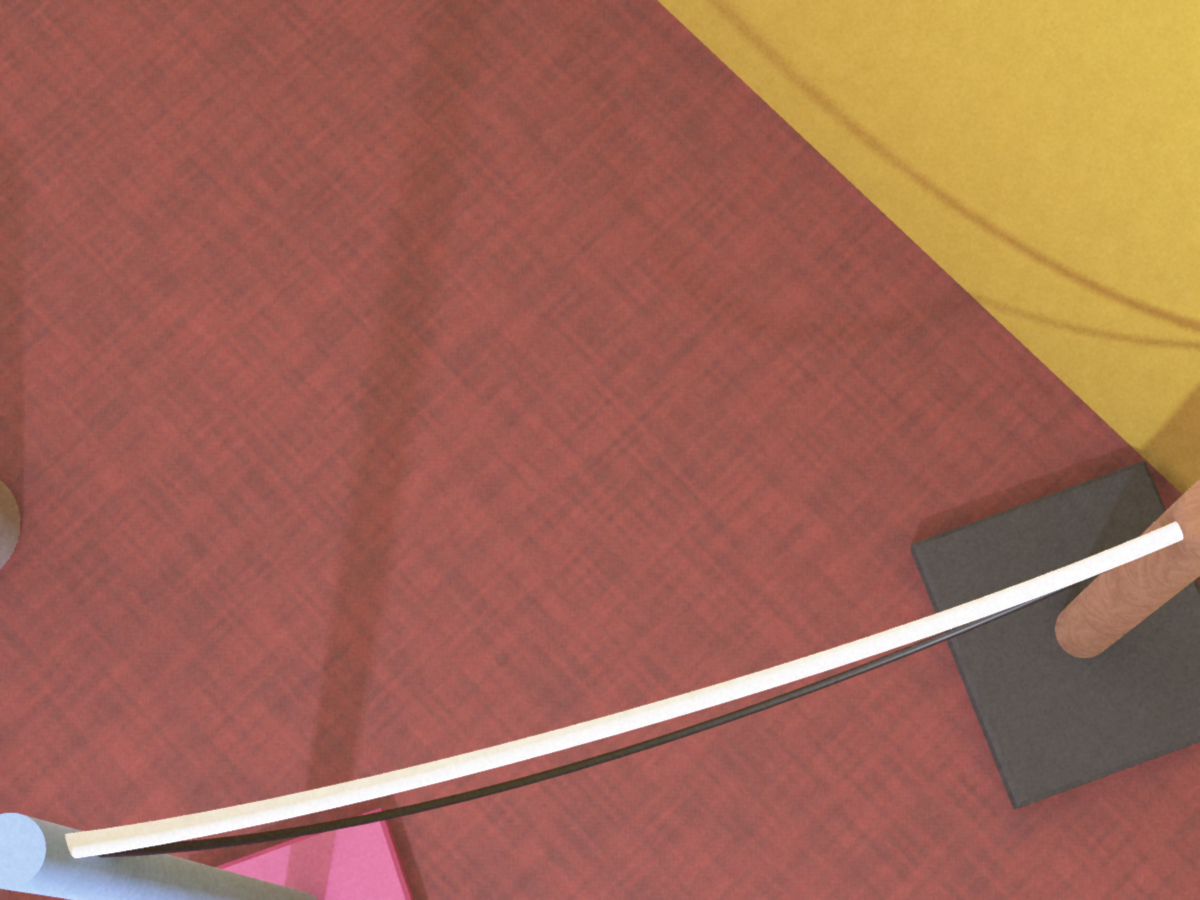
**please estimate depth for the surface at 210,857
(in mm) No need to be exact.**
It's 928mm away.

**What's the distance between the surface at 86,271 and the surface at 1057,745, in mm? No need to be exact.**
It comes to 471mm.

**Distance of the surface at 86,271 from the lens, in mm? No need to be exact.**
About 991mm.

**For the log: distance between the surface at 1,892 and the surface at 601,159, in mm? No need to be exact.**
Straight line: 409mm.

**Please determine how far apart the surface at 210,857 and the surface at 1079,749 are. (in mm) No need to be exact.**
roughly 364mm

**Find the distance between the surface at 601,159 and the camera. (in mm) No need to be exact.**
About 997mm from the camera.

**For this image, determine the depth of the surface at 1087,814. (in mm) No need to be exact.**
About 922mm.

